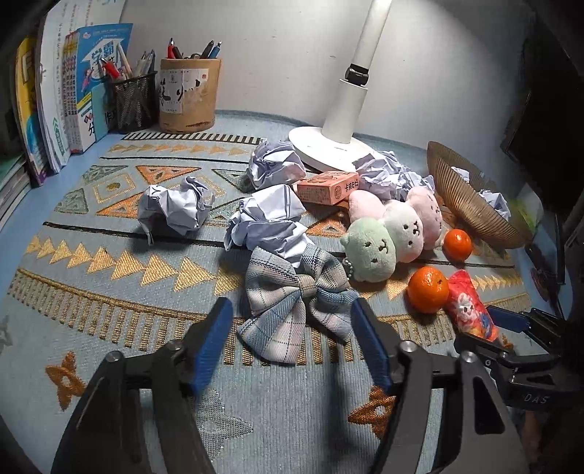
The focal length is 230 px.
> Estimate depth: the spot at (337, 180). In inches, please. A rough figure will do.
8 in
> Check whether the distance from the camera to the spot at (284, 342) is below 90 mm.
No
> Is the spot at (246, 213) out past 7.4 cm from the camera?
Yes
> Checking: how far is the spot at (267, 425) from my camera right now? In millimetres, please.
91 mm
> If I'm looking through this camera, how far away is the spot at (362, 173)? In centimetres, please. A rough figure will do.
22 cm
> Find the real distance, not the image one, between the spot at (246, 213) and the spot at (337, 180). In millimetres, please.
108 mm
